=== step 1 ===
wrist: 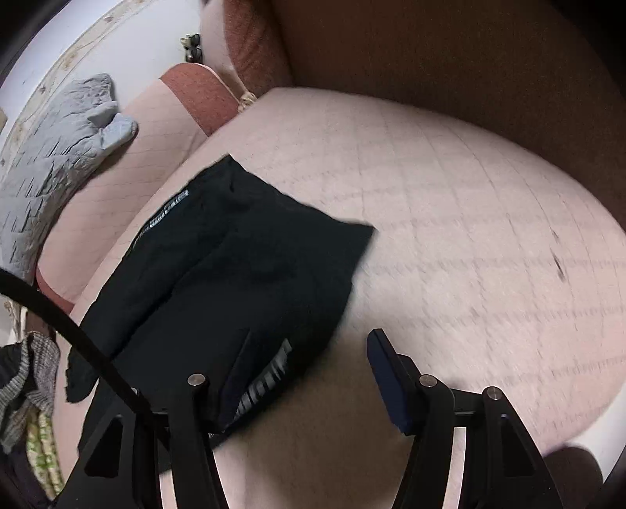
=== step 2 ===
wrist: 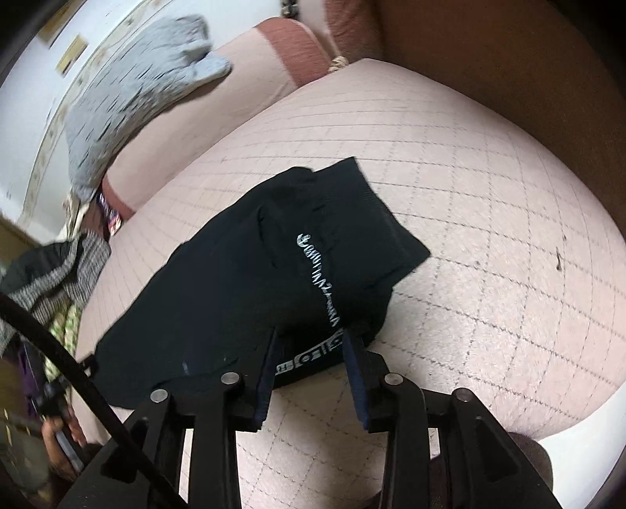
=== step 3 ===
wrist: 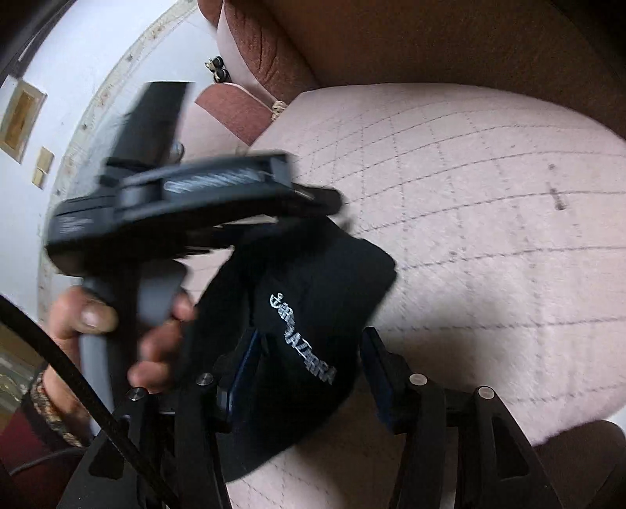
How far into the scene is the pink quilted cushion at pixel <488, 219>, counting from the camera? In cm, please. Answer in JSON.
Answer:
{"result_cm": 11.7}
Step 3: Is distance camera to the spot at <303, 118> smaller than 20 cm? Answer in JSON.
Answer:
{"result": false}
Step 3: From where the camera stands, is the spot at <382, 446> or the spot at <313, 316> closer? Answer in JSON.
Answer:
{"result": "spot at <382, 446>"}
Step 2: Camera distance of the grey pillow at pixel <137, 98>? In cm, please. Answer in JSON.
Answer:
{"result_cm": 36.9}
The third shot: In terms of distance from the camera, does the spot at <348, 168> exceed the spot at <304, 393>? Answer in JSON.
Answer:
{"result": true}
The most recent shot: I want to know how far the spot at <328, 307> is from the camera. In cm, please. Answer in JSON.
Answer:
{"result_cm": 15.2}
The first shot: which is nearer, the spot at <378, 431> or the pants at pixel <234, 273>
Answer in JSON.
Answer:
{"result": "spot at <378, 431>"}
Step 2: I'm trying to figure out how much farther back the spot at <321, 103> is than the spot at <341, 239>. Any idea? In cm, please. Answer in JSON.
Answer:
{"result_cm": 19.5}
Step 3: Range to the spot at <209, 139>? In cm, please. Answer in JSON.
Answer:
{"result_cm": 49.9}
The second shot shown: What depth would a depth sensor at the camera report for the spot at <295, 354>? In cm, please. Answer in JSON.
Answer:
{"result_cm": 16.5}
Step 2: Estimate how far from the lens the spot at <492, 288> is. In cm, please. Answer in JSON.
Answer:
{"result_cm": 12.8}
